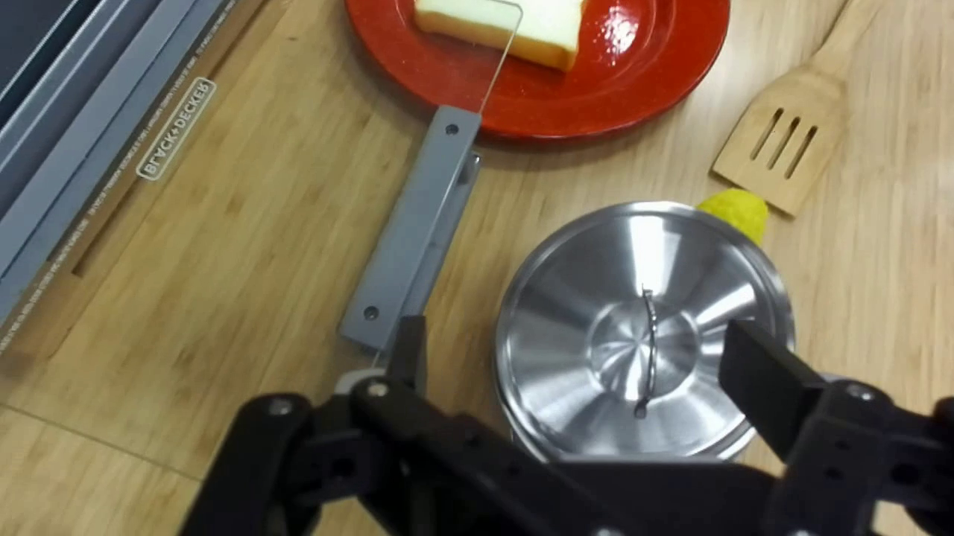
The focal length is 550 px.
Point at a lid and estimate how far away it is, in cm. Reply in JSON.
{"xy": [630, 287], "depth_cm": 22.2}
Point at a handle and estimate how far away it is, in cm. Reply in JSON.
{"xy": [832, 56], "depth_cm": 37.4}
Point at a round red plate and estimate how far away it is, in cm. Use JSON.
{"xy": [651, 39], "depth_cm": 36.9}
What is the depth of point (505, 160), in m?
0.342
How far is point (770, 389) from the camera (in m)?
0.136
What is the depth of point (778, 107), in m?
0.359
